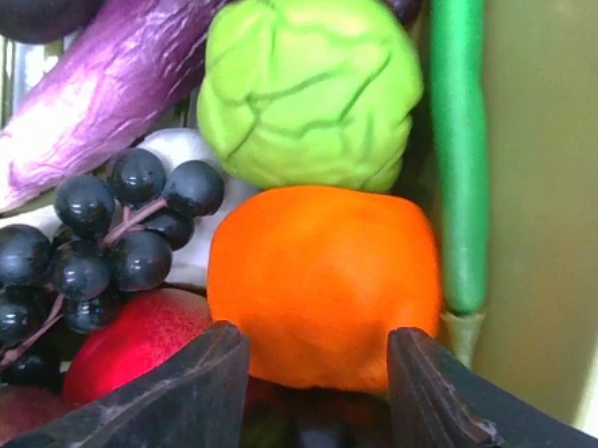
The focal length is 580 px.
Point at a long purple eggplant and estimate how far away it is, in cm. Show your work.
Position in the image: (125, 73)
Endpoints: (74, 43), (156, 119)
Size in the image = sqrt((156 - 74)^2 + (119 - 43)^2) = 112 px
Real size ≈ 3.3 cm
Distance from the camera = focal length * real size / size in the image = 580 * 3.3 / 112 = 17.1 cm
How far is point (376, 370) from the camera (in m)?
0.16
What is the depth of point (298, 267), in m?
0.15
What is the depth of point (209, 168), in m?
0.18
